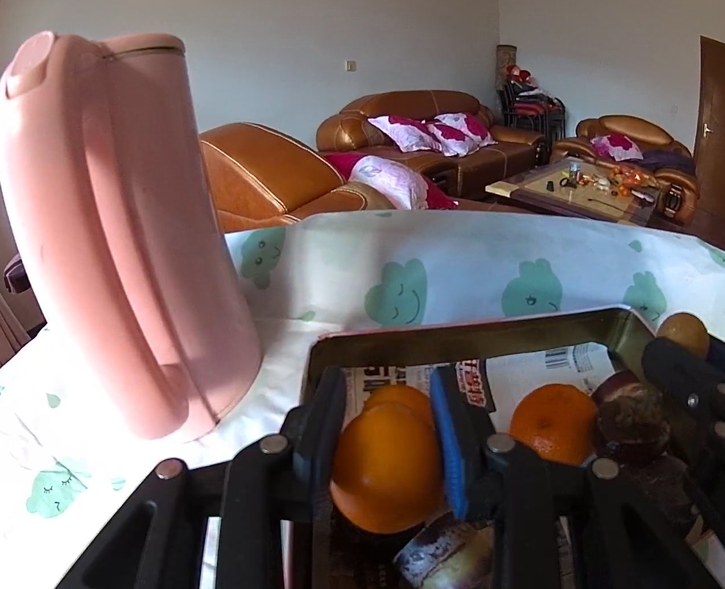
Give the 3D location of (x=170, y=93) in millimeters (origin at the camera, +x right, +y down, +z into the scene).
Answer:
(-97, -98, 134)

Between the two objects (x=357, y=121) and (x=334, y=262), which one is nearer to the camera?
(x=334, y=262)

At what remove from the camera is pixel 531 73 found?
3.370 m

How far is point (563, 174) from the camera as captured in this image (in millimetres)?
1713

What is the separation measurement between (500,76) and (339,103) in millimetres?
2457

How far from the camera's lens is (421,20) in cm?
258.5

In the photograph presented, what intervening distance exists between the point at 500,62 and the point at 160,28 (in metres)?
3.905

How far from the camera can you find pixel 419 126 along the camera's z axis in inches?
88.76

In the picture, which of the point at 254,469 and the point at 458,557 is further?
the point at 458,557

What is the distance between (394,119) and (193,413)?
7.993 ft

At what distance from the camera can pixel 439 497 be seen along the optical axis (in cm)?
9.0

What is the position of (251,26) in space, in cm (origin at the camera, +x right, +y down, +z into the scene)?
(-77.7, -176.3, 173.8)

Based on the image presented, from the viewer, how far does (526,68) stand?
3.383 metres

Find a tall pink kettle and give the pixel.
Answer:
[111,236]

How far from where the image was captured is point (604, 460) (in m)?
0.063

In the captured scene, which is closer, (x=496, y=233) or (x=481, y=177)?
(x=496, y=233)

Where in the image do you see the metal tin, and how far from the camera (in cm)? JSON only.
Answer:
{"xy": [455, 336], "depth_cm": 18.8}

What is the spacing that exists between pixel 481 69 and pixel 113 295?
446.0 centimetres

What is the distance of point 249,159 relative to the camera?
1015 mm
